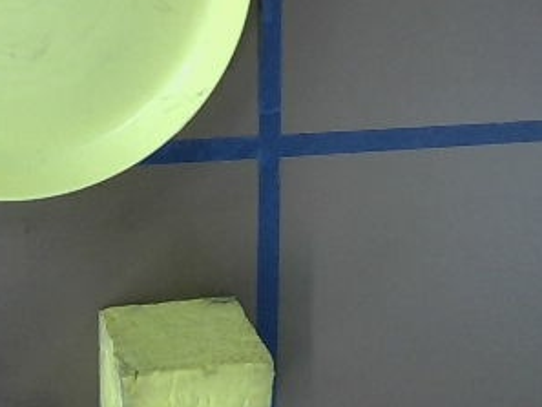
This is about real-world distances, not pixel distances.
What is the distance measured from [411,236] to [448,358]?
2.61 inches

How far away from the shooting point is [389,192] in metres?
0.384

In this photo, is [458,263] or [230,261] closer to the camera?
[230,261]

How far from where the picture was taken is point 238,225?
366 mm

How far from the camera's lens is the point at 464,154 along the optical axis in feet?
1.281

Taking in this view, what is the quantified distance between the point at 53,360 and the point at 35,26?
14.1 centimetres

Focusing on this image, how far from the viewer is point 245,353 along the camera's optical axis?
0.323m

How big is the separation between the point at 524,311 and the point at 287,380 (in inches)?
4.77

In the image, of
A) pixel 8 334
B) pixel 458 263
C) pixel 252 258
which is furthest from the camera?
pixel 458 263

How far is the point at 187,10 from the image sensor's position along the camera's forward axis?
0.330m

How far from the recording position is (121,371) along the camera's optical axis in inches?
12.13

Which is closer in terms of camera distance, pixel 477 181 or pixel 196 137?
pixel 196 137

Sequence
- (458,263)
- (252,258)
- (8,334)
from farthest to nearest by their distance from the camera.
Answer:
(458,263)
(252,258)
(8,334)

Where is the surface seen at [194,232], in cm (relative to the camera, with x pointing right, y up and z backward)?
(-3.3, -1.2, -36.1)

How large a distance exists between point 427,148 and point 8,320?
196 mm

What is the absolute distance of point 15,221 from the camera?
335 mm

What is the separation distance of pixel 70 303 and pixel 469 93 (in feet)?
0.647

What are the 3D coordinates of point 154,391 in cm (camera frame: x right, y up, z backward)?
(-4.2, -6.8, -30.8)

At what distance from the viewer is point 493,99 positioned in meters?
0.387

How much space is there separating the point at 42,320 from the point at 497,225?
21.1 centimetres

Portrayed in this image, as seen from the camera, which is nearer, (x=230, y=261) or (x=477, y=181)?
(x=230, y=261)

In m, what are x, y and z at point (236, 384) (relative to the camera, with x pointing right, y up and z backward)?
(-0.013, -0.066, -0.317)

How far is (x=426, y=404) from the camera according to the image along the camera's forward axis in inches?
16.59
